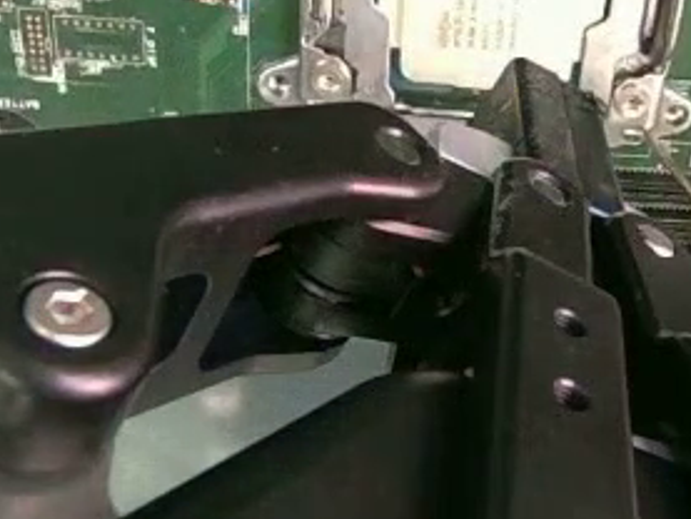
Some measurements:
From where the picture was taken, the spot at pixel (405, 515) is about 0.08 meters away.
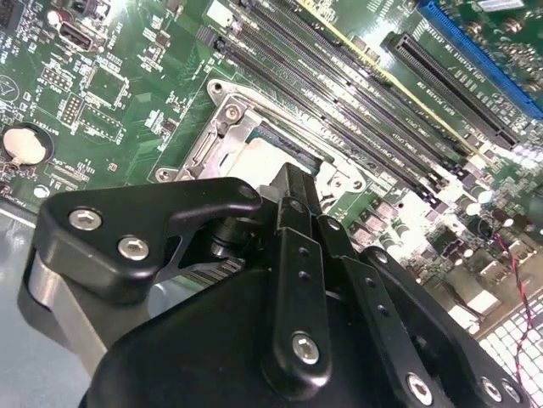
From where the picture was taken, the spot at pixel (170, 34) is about 0.16 meters away.
